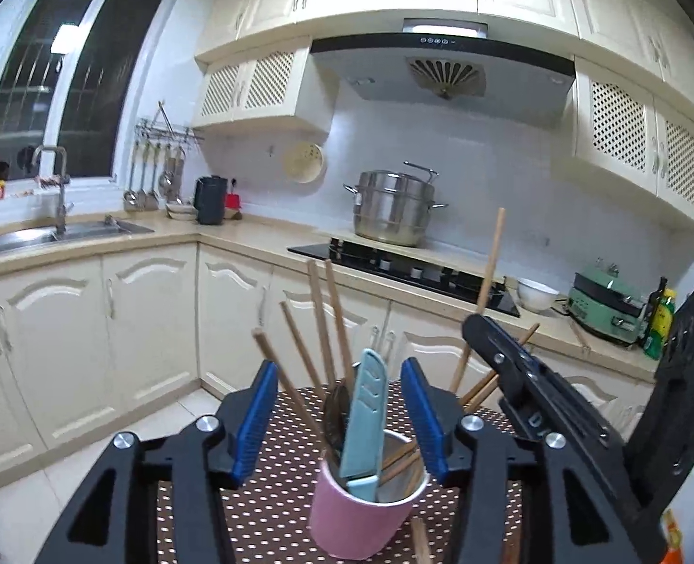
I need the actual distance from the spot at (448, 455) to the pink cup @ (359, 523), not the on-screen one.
Roughly 14.6 centimeters
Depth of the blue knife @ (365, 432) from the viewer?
Roughly 18.0 centimeters
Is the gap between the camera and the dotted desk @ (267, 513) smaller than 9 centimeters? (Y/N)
N
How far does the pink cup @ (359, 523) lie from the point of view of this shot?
Roughly 15.2 centimeters
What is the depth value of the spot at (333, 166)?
Roughly 139.1 centimeters
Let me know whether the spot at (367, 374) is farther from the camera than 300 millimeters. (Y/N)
N
